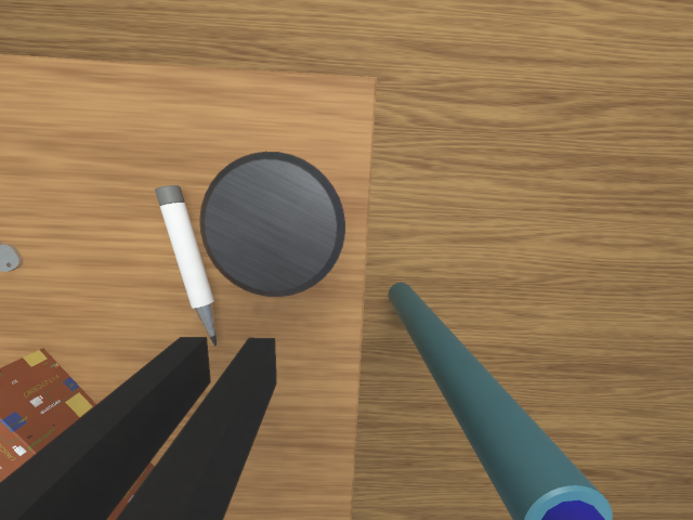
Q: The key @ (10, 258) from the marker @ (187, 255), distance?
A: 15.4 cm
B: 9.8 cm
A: A
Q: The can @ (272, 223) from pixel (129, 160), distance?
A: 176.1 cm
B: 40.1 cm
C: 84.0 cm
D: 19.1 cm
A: D
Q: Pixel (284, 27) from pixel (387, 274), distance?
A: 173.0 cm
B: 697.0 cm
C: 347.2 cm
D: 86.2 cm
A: D
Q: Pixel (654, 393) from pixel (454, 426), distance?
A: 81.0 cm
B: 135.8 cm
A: A
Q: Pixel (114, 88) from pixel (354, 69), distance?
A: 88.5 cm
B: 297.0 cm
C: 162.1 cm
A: A
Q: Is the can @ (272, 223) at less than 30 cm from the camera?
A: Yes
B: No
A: A
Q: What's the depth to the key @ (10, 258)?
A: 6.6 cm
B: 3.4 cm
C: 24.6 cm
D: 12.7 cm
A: C
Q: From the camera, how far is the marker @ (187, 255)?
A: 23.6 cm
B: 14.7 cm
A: A
